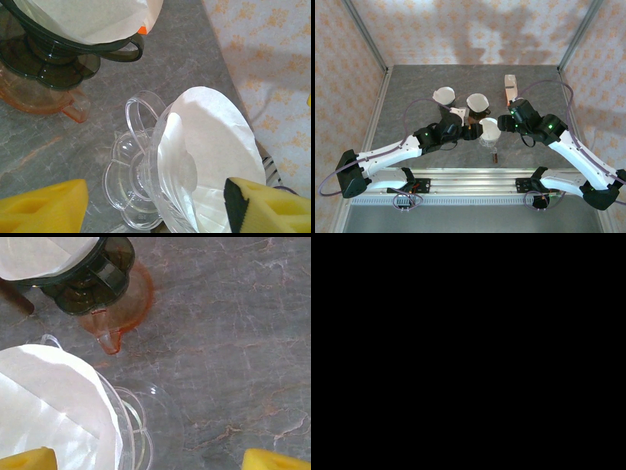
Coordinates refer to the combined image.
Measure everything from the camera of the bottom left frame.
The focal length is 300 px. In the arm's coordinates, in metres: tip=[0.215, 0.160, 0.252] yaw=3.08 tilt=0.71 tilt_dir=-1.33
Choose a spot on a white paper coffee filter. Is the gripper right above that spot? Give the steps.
White paper coffee filter: pixel (30, 406)
Where the gripper would land: (204, 431)
Offset right in the picture ≈ -0.084 m
Offset up in the picture ≈ 0.020 m
Picture right, in the arm's axes = (cos(yaw), sin(yaw)) = (cos(3.08), sin(3.08)) = (-0.998, 0.062)
Picture up, in the arm's axes = (-sin(yaw), cos(yaw)) = (-0.062, -0.998)
Move = offset right × picture right + offset up × picture up = -0.084 × (-0.998, 0.062) + 0.020 × (-0.062, -0.998) = (0.083, -0.025) m
Target = tip + move = (0.215, 0.160) + (0.083, -0.025) = (0.298, 0.135) m
Length of the move = √(0.083² + (-0.025)²) = 0.087 m
Lined up (within 0.02 m)? 0.087 ≥ 0.02, so no
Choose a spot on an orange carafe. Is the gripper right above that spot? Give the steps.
Orange carafe: pixel (122, 314)
Where the gripper would land: (204, 431)
Offset right in the picture ≈ -0.089 m
Offset up in the picture ≈ 0.132 m
Picture right, in the arm's axes = (cos(yaw), sin(yaw)) = (cos(3.08), sin(3.08)) = (-0.998, 0.062)
Picture up, in the arm's axes = (-sin(yaw), cos(yaw)) = (-0.062, -0.998)
Move = offset right × picture right + offset up × picture up = -0.089 × (-0.998, 0.062) + 0.132 × (-0.062, -0.998) = (0.081, -0.137) m
Target = tip + move = (0.215, 0.160) + (0.081, -0.137) = (0.296, 0.023) m
Length of the move = √(0.081² + (-0.137)²) = 0.159 m
Lined up (within 0.02 m)? 0.159 ≥ 0.02, so no
